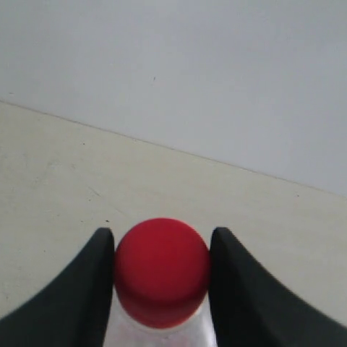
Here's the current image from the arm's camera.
<question>Guess how far the red cap at pixel 162,271 is from the lens. (Unit: mm) A rough figure will do. Digits only.</question>
<answer>104</answer>
